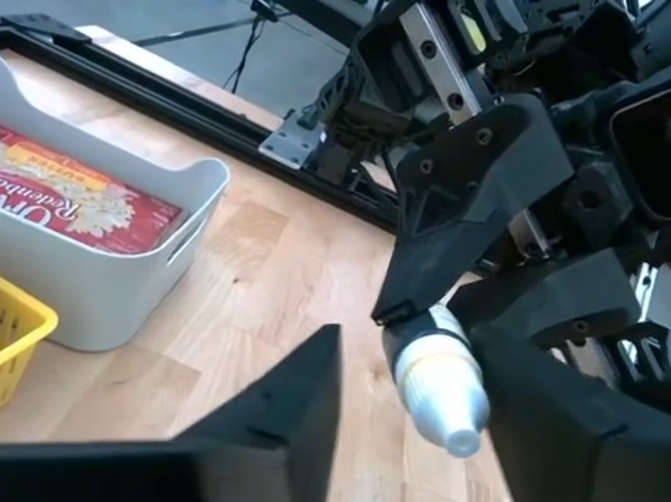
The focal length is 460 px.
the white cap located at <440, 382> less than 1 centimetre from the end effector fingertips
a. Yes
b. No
b. No

